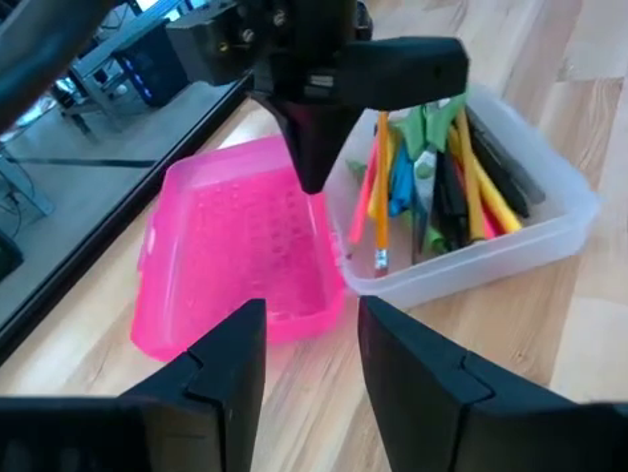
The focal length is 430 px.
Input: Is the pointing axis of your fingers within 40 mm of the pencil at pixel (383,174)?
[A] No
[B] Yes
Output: [A]
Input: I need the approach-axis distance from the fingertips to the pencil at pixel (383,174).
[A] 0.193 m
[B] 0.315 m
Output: [A]
